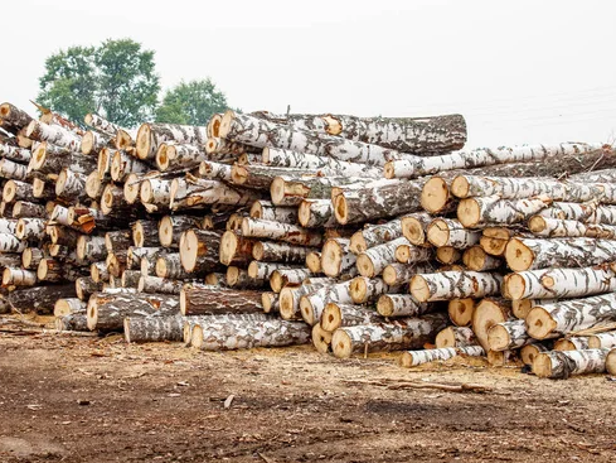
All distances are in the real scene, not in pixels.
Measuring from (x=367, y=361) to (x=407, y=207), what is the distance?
2238 mm

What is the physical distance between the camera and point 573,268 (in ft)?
24.4

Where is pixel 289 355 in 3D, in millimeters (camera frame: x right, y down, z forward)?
(-202, 1317, 7787)

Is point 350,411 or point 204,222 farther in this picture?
point 204,222

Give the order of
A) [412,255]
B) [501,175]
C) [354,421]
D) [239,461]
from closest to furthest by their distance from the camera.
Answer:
[239,461] < [354,421] < [412,255] < [501,175]

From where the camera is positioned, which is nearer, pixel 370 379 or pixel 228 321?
pixel 370 379

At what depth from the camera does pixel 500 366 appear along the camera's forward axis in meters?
7.06

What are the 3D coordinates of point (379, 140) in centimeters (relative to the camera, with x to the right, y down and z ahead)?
(113, -143, 1153)

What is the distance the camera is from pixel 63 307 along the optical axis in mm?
10273

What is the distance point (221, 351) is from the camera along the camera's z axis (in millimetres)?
7917

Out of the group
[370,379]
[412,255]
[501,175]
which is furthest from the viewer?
[501,175]

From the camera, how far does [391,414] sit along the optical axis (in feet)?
16.5

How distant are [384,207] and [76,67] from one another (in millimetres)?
42160

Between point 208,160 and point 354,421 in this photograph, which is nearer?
point 354,421

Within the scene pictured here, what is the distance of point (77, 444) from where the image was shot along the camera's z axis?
4.14m

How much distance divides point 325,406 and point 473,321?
9.41 feet

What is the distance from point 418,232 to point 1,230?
22.8 feet

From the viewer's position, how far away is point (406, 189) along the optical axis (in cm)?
872

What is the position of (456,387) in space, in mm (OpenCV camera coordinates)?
(1183, 1244, 5855)

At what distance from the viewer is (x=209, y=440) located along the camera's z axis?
428cm

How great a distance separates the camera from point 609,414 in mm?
5132

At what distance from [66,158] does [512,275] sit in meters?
7.18

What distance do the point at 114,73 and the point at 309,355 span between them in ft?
141
